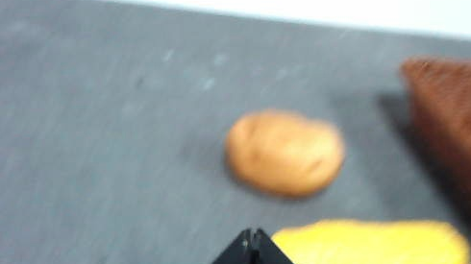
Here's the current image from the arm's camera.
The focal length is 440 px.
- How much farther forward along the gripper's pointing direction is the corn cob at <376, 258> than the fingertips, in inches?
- ~4.3 in
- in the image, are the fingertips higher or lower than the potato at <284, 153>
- lower
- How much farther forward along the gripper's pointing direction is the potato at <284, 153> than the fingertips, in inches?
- ~7.3 in
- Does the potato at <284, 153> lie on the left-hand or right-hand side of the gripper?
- right
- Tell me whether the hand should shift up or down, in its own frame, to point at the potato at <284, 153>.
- down
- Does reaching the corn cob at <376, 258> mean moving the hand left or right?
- right
